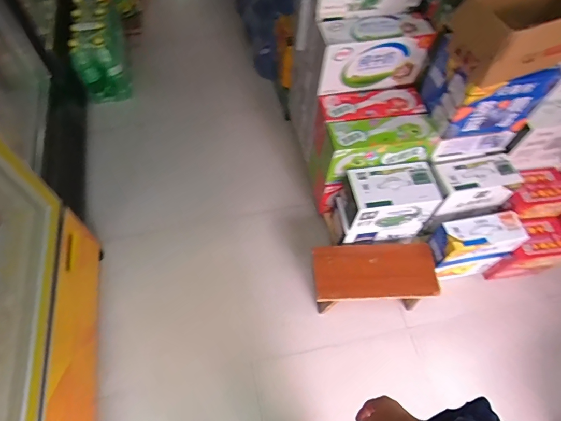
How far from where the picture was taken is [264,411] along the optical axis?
1381mm

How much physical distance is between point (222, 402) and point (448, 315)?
0.94m

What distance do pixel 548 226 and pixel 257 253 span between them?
3.701 feet

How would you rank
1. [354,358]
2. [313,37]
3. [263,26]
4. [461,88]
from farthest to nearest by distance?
[263,26], [354,358], [313,37], [461,88]

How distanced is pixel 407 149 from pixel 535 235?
615 millimetres

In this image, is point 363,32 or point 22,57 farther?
point 22,57

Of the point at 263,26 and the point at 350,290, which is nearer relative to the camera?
the point at 350,290

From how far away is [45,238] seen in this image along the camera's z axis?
3.597 feet

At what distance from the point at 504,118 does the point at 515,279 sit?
68.3 centimetres

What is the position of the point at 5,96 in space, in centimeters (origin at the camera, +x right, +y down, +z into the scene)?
(-92.6, -38.3, 125.4)

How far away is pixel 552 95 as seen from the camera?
1.23 metres

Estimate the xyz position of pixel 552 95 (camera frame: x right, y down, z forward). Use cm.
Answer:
(87.2, -37.0, 122.8)

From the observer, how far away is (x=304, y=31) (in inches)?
52.62

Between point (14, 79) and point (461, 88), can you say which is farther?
point (14, 79)

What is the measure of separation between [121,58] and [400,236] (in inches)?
61.83

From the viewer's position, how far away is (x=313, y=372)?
1437 mm

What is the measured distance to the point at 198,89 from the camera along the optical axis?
6.980ft

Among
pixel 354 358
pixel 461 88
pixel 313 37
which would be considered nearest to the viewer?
pixel 461 88

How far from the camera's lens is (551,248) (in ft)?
4.50

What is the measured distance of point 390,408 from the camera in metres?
0.68

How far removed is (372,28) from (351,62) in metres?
0.12

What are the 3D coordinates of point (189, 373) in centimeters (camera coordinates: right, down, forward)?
(-33.6, 60.2, 139.2)

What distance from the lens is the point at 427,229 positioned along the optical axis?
149.6 cm
